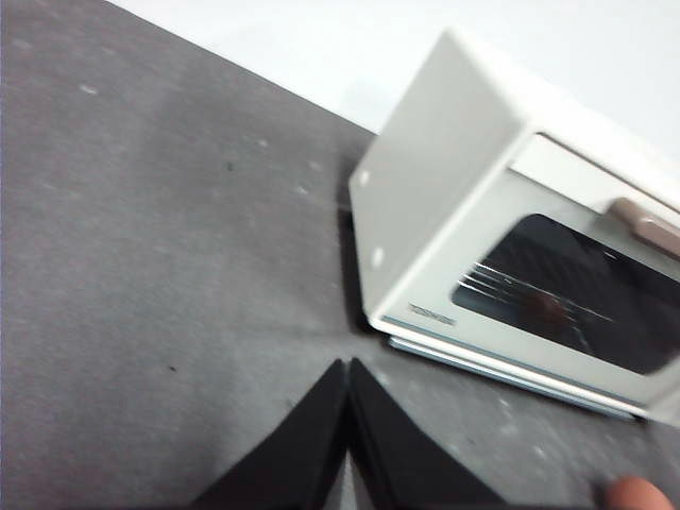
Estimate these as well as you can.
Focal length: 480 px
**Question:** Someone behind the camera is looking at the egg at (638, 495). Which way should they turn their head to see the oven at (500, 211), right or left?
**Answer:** left

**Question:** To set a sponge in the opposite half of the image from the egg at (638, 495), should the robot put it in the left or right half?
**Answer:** left

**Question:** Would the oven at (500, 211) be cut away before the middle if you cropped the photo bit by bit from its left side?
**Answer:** no

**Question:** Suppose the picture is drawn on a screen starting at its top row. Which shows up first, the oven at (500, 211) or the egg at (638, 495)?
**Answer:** the oven

